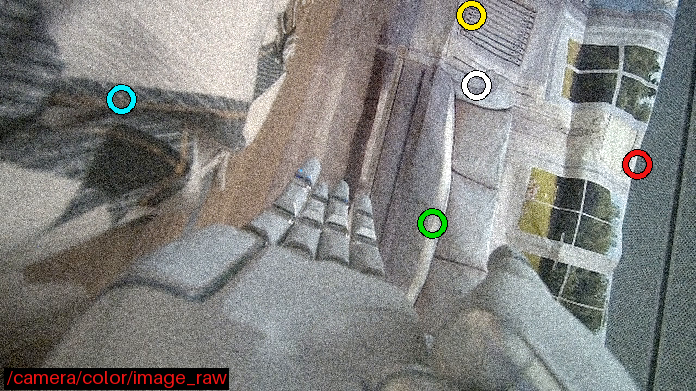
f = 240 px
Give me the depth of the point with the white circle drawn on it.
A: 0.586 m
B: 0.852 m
A: 0.586 m
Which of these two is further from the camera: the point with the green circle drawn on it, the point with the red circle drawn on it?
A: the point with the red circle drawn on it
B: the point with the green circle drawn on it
A: the point with the red circle drawn on it
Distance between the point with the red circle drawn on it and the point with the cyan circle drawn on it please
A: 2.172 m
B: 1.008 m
B: 1.008 m
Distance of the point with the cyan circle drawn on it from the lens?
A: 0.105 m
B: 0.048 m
A: 0.105 m
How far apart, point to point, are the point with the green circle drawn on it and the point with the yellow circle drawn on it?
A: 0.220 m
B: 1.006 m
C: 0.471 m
C: 0.471 m
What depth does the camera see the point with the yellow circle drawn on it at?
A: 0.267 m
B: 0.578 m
B: 0.578 m
